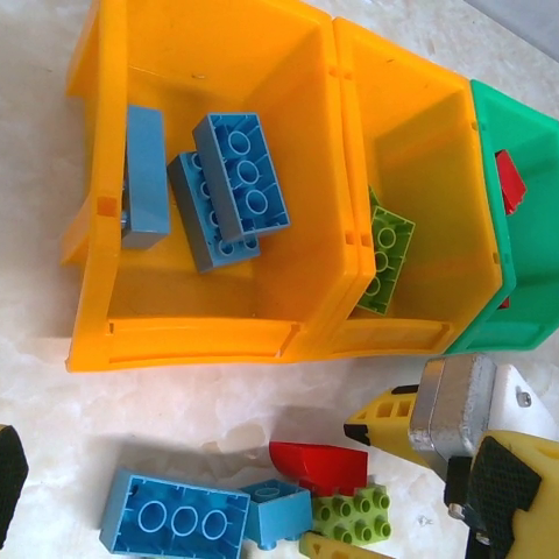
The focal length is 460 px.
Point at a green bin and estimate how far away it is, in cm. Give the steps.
Location: (547, 233)
Opposite edges: (516, 349), (539, 112)
Span in the image = √((539 − 516)² + (349 − 112)²) = 238 px
Actual span ≈ 18.3 cm
Depth = focal length × actual span ÷ span in the image = 460 × 18.3 ÷ 238 = 35.4 cm
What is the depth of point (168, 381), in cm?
23.9
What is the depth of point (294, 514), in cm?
22.8
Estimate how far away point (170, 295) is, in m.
0.247
